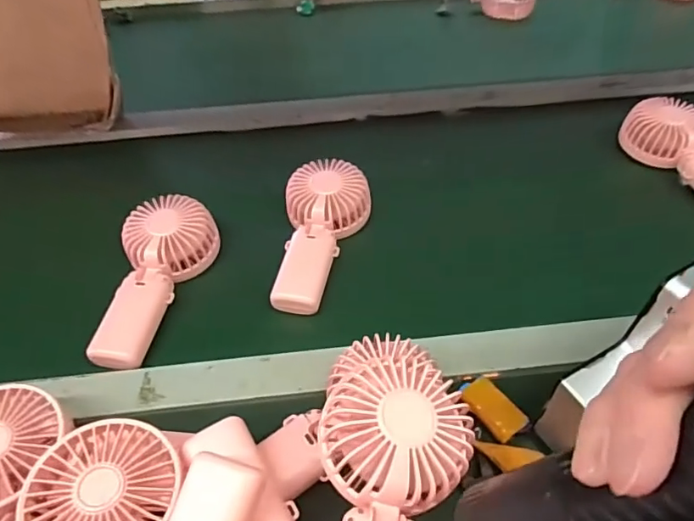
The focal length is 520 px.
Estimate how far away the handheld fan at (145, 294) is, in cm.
47.8
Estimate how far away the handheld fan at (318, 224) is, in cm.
50.9
